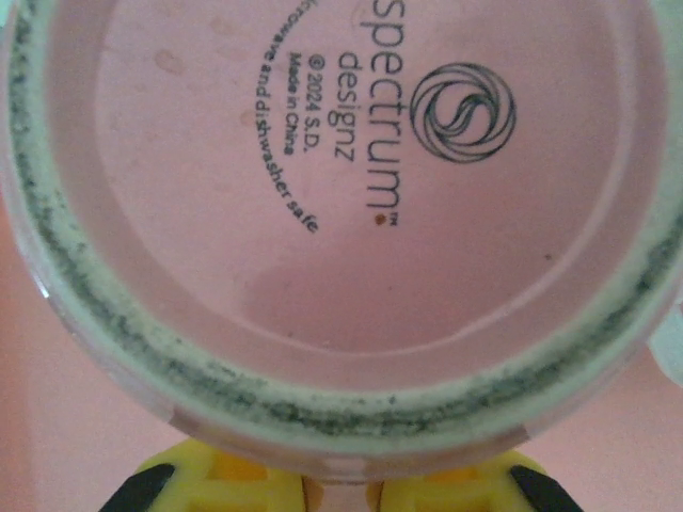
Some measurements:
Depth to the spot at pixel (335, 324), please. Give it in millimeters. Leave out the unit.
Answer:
41
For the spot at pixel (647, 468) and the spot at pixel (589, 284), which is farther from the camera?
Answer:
spot at pixel (647, 468)
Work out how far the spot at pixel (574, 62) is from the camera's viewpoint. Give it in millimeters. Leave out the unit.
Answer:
44
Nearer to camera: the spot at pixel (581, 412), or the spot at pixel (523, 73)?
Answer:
spot at pixel (523, 73)
